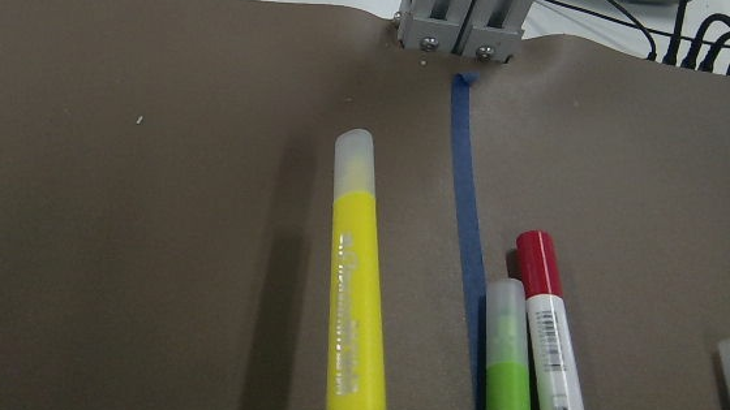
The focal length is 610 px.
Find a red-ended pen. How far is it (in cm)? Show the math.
Position in the image: (557, 382)
Edges: (530, 339), (569, 332)
Apparent size = √((569 − 530)² + (339 − 332)²) = 40 px
True size ≈ 1.5 cm
Distance from the camera = focal length × true size ÷ apparent size = 610 × 1.5 ÷ 40 = 22.9 cm
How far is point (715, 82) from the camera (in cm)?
37.5
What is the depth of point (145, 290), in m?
0.238
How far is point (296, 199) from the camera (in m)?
0.276
